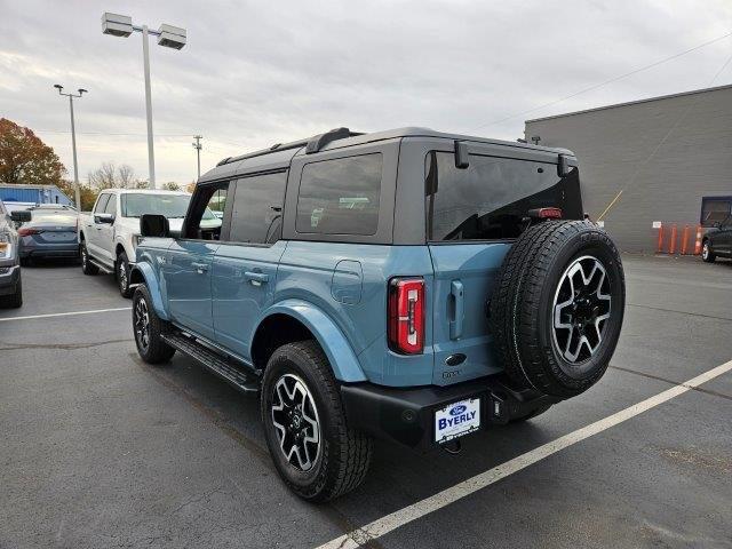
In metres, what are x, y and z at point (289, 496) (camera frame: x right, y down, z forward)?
(-0.42, 1.22, 2.85)

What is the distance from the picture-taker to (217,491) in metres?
2.89

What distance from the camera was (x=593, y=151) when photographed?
75.9 ft

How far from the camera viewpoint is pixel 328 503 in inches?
109

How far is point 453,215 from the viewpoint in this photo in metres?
2.64

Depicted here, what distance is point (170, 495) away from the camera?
2.84m

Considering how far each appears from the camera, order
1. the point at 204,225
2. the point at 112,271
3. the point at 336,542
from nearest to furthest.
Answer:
the point at 336,542, the point at 204,225, the point at 112,271

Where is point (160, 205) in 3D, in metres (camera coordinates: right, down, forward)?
(-3.67, -1.24, 9.31)

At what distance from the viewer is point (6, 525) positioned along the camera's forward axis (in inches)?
101

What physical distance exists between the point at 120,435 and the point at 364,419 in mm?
2101

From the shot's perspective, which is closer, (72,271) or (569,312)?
(569,312)

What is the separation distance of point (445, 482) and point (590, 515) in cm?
78

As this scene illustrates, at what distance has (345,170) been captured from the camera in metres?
2.83

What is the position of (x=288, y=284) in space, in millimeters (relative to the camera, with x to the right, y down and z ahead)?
(-430, 54, 2900)

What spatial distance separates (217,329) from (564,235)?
2516 millimetres

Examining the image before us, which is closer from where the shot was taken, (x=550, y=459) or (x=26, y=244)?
(x=550, y=459)

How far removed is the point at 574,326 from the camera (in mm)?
2646

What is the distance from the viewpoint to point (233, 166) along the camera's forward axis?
403 centimetres

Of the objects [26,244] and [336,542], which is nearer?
[336,542]

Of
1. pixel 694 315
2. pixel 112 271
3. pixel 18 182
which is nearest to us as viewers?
pixel 694 315

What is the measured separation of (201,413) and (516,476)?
2334 millimetres

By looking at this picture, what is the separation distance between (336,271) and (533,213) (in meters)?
1.20

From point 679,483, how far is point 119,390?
4.20 meters
